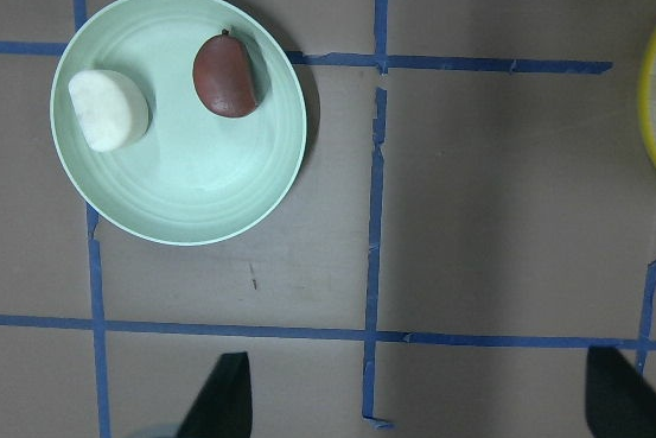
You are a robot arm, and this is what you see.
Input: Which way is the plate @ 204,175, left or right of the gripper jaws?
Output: For the plate @ 204,175, it's left.
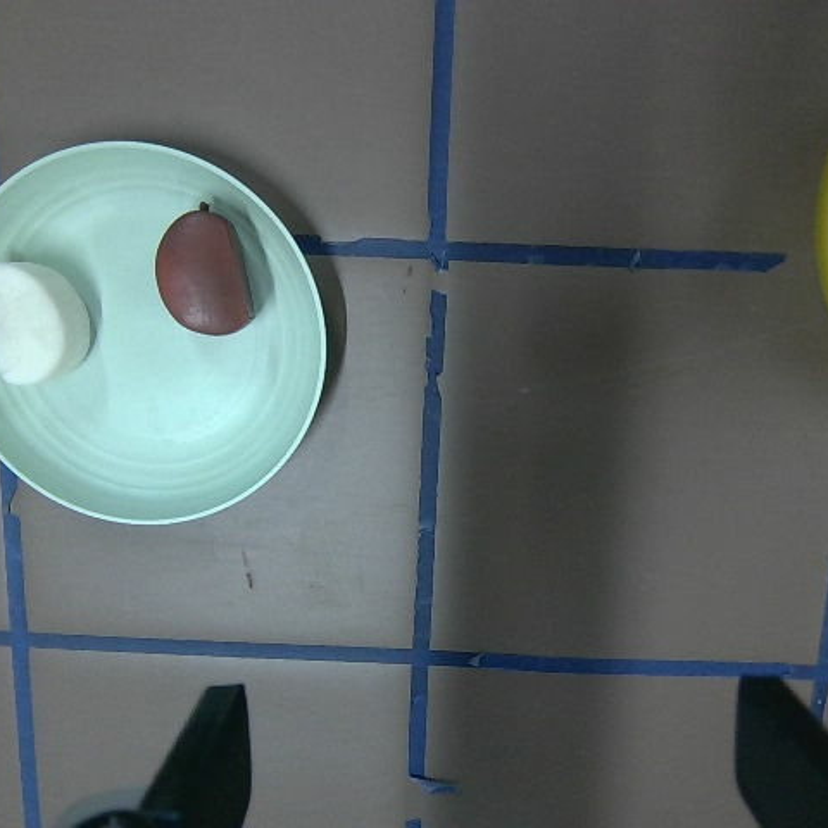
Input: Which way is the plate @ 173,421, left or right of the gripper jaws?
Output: For the plate @ 173,421, it's left.
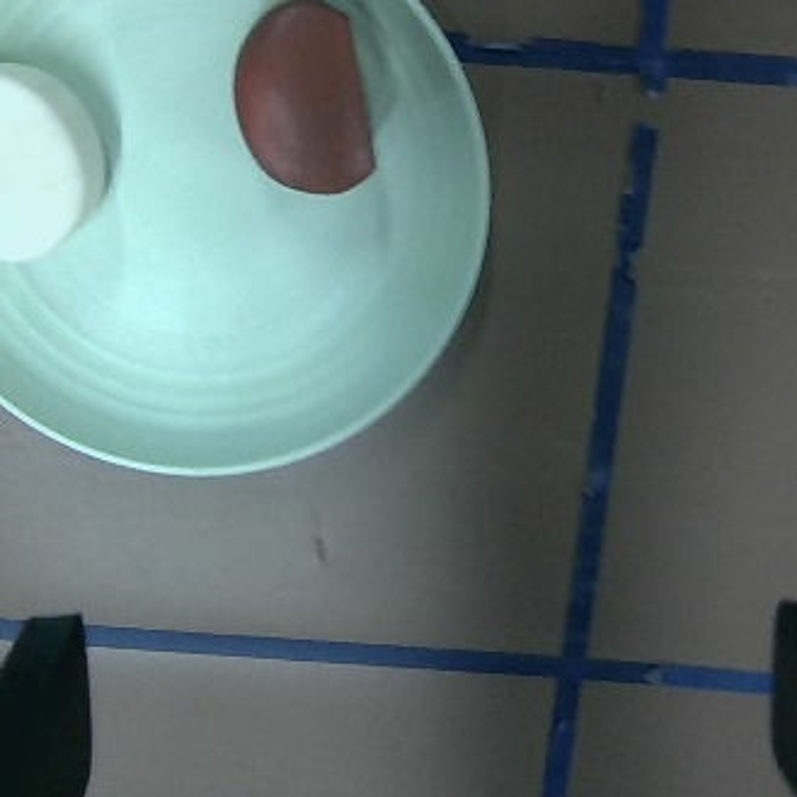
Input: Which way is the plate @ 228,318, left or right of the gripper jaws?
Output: For the plate @ 228,318, it's left.
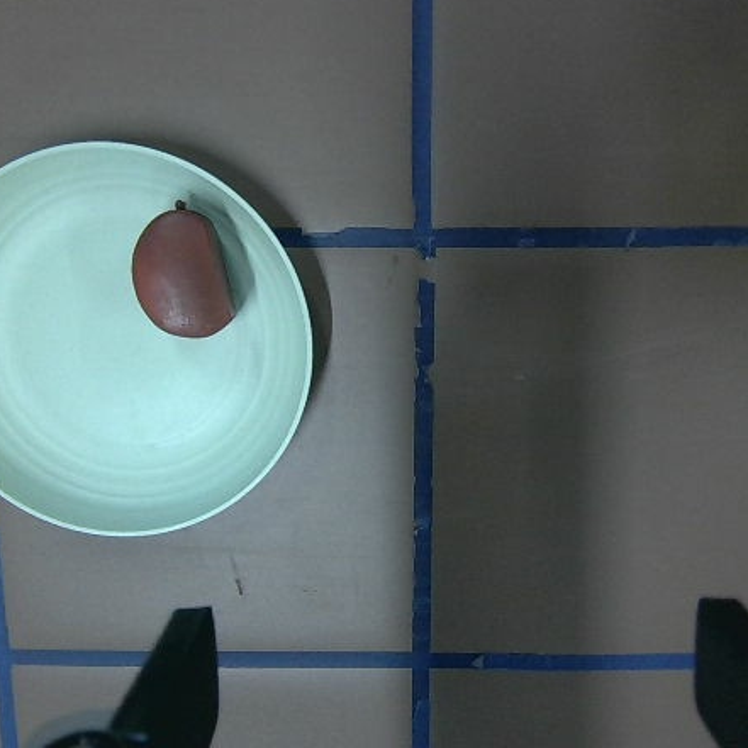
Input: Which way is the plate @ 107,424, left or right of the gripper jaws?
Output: For the plate @ 107,424, it's left.
